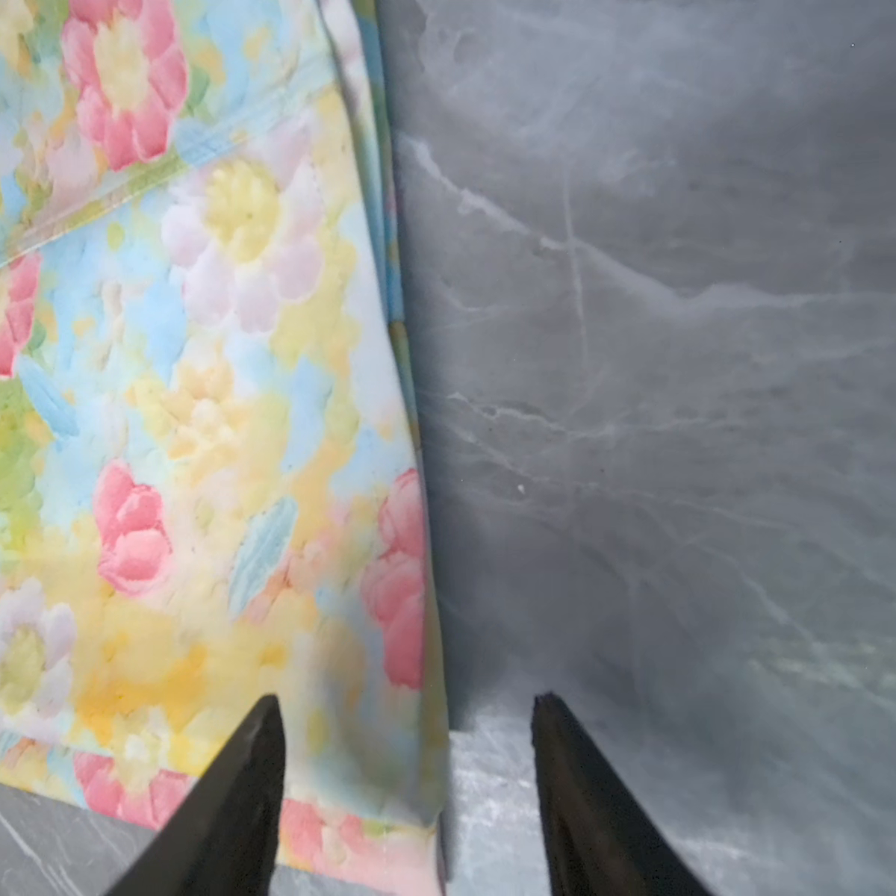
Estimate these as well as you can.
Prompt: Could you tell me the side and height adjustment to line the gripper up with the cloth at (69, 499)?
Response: 0.097 m to the left, 0.006 m up

